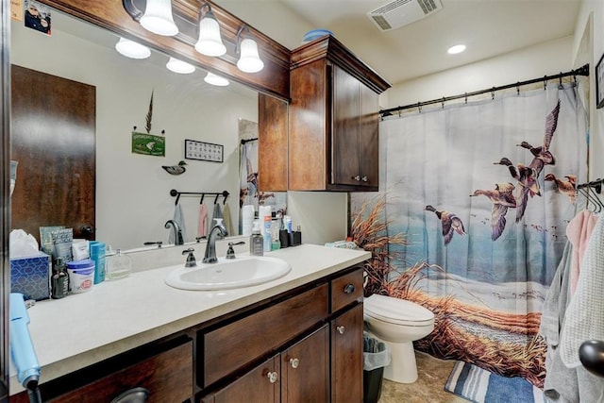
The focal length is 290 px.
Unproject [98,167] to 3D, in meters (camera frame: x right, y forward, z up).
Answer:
(-0.78, 1.11, 0.13)

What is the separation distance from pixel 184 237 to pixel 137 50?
82 cm

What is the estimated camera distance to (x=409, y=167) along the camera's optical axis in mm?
2389

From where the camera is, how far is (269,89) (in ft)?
5.50

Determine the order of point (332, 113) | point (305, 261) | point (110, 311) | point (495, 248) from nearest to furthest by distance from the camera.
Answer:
point (110, 311), point (305, 261), point (332, 113), point (495, 248)

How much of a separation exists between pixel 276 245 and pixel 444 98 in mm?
1715

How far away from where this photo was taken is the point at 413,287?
7.77ft

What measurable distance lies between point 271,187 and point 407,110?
1.61 meters

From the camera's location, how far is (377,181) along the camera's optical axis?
2168 millimetres

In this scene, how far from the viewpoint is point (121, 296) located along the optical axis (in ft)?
2.97

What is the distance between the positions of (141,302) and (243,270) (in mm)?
567

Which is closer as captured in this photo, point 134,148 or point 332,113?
point 134,148

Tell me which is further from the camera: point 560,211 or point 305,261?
point 560,211

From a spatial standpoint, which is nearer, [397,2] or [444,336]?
[397,2]

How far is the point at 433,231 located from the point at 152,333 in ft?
6.97

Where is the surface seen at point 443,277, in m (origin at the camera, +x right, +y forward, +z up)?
(1.10, 2.25, -0.60)

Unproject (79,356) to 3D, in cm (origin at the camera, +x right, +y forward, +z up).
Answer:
(-45, 59, -31)

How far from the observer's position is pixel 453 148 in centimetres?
222

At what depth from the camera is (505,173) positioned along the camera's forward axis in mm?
2037

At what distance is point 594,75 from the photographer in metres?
1.51

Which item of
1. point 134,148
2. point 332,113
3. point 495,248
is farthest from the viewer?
point 495,248

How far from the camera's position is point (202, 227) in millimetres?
1440

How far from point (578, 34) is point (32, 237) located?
9.93 feet
